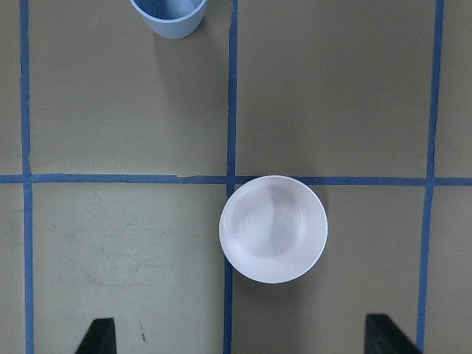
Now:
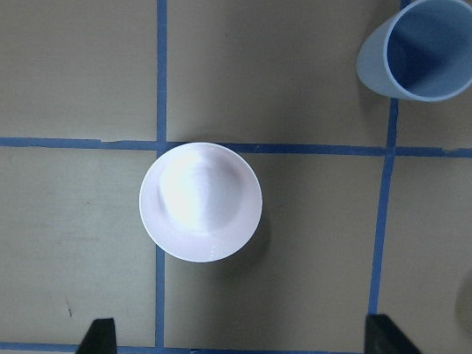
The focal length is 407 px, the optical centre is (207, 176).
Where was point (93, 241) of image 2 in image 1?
[167, 268]
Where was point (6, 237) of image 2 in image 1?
[87, 266]
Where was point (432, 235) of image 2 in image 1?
[470, 255]
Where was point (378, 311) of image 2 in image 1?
[426, 327]
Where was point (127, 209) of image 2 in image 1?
[199, 237]
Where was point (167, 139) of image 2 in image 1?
[236, 174]
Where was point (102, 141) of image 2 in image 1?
[178, 176]
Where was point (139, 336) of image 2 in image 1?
out of view
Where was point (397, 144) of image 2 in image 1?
[435, 175]
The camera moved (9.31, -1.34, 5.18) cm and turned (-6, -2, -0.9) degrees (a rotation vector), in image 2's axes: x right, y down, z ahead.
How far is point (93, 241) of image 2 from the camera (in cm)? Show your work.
Same point in image 1: (167, 268)
Lens distortion: small
With the camera's turn undone = (167, 268) rotated by (6, 2, 0.9) degrees = (181, 223)
Shift in x = 181 - 93 = 88 px
Pixels from centre = 181 - 207 = -26 px
Depth = (focal length * move right - pixels from centre * move ahead) / shift = (407 * 9.31 - (-26) * 5.18) / 88 = (3789.17 - (-134.68)) / 88 = 3923.85 / 88 = 44.6 cm
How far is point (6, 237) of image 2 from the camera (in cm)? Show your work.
Same point in image 1: (87, 266)
Lens distortion: small
With the camera's turn undone = (87, 266) rotated by (6, 2, 0.9) degrees = (103, 220)
Shift in x = 103 - 6 = 97 px
Pixels from centre = 103 - 207 = -104 px
Depth = (focal length * move right - pixels from centre * move ahead) / shift = (407 * 9.31 - (-104) * 5.18) / 97 = (3789.17 - (-538.72)) / 97 = 4327.89 / 97 = 44.6 cm
